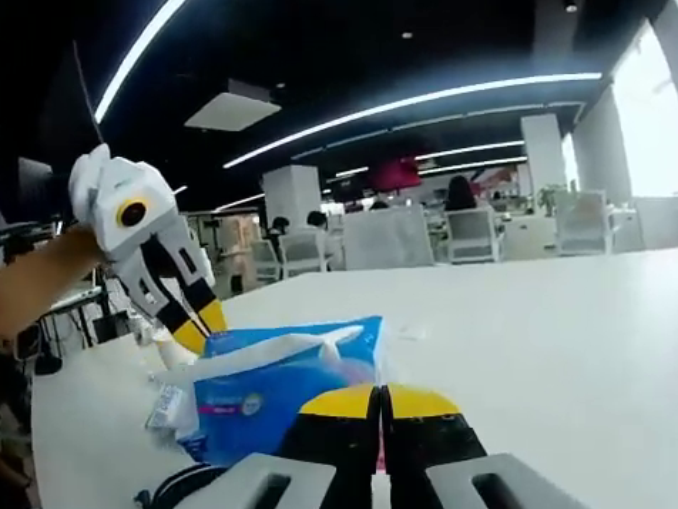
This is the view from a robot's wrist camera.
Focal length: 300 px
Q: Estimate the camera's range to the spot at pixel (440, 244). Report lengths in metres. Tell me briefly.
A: The depth of the spot at pixel (440, 244) is 2.651 m.
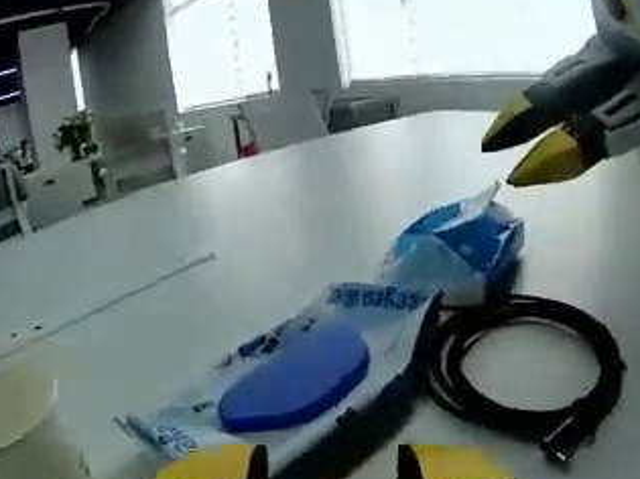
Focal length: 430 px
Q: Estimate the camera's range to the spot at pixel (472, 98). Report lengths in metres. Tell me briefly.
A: The depth of the spot at pixel (472, 98) is 2.282 m.
